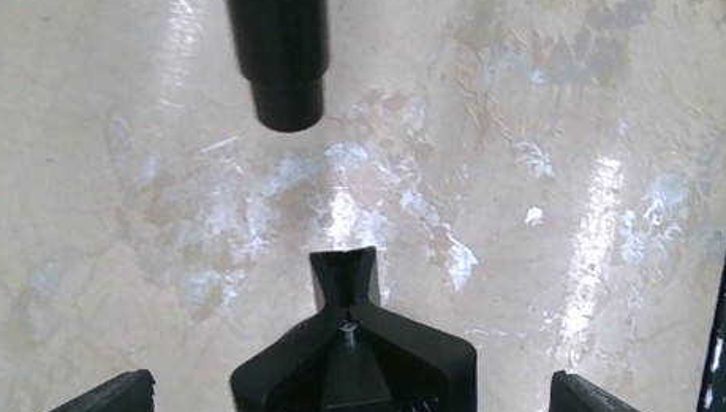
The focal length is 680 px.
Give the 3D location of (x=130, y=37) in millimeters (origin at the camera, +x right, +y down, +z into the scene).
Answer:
(-123, -88, 374)

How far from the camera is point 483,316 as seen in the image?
1.148ft

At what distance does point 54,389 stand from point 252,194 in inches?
5.46

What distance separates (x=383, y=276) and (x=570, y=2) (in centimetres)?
18.6

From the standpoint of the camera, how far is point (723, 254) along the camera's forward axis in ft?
1.184

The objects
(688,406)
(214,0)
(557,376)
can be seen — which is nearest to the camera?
(557,376)

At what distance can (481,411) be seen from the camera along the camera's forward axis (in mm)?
340

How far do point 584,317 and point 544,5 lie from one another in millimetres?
173

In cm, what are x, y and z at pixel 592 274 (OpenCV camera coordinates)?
(12.2, 3.7, 35.6)

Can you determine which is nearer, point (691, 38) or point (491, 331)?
point (491, 331)

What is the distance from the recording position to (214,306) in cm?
34.7

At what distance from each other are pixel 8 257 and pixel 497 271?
251mm

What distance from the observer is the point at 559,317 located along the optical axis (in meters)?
0.351

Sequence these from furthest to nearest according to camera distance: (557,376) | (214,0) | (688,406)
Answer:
(214,0), (688,406), (557,376)

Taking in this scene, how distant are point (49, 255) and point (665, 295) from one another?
32.2cm

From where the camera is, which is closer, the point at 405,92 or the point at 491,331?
the point at 491,331

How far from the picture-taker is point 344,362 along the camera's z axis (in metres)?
0.144

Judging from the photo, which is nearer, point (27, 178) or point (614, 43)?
point (27, 178)

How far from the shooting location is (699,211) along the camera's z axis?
1.199 ft

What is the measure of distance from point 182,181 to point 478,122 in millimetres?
160

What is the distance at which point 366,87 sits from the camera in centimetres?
37.3

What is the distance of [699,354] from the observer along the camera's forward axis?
13.76 inches

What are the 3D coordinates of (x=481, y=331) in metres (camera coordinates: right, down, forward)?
(0.062, 0.066, 0.348)
